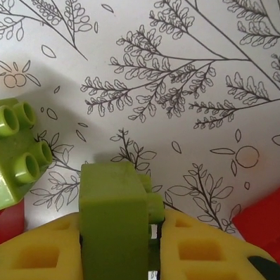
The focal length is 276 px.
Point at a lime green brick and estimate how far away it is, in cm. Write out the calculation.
Location: (111, 205)
Edge pixels: (80, 226), (150, 226)
Apparent size = 150 - 80 = 70 px
True size: about 1.9 cm
Distance from the camera = focal length * true size / apparent size = 276 * 1.9 / 70 = 7.5 cm
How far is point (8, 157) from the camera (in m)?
0.08
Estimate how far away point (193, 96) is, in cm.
10.4
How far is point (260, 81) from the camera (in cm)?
10.2
